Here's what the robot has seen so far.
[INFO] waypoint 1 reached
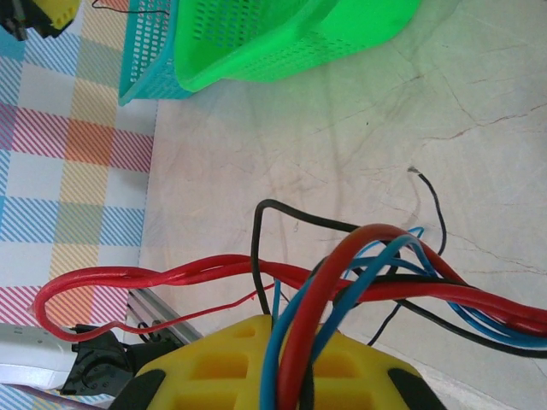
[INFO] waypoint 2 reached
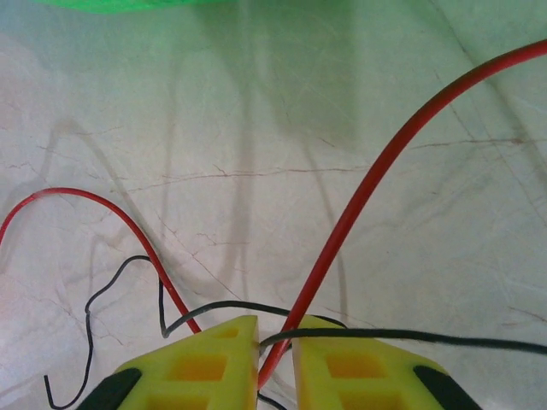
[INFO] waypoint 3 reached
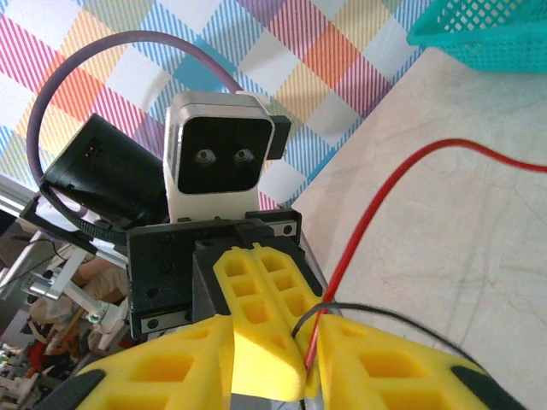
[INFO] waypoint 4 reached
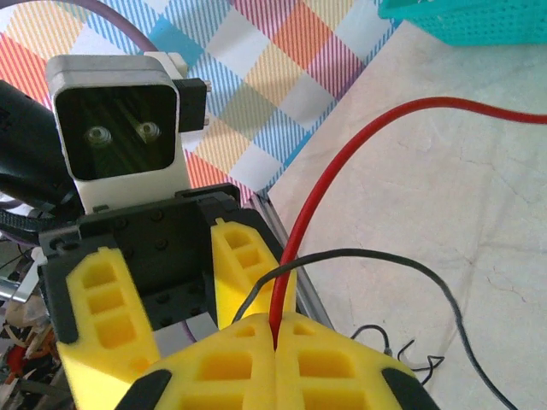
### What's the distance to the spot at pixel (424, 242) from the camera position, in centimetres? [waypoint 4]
Around 34.0cm.

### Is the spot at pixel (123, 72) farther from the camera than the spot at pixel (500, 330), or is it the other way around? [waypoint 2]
The spot at pixel (123, 72) sits farther back.

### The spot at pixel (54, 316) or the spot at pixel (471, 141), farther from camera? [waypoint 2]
The spot at pixel (54, 316) is the farther one.

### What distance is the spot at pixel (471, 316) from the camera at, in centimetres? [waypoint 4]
The spot at pixel (471, 316) sits about 27.0cm away.

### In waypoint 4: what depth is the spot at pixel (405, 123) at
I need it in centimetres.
Around 45.5cm.

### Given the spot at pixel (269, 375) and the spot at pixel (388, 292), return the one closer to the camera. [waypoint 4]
The spot at pixel (269, 375) is the nearer one.

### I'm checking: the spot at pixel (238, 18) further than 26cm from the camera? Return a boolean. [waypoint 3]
true

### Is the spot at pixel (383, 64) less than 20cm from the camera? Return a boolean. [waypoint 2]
true

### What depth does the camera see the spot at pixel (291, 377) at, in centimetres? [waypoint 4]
About 6.1cm from the camera.

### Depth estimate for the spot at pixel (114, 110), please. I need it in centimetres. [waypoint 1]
I'd estimate 74.3cm.

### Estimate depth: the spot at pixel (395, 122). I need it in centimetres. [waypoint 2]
Around 10.1cm.

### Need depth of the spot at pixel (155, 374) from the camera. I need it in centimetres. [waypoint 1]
Around 6.3cm.

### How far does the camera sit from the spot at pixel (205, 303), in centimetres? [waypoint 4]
18.0cm from the camera.

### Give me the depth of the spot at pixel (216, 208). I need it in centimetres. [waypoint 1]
It's 45.7cm away.

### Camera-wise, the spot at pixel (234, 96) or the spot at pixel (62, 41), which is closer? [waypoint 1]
Pretty sure it's the spot at pixel (234, 96).

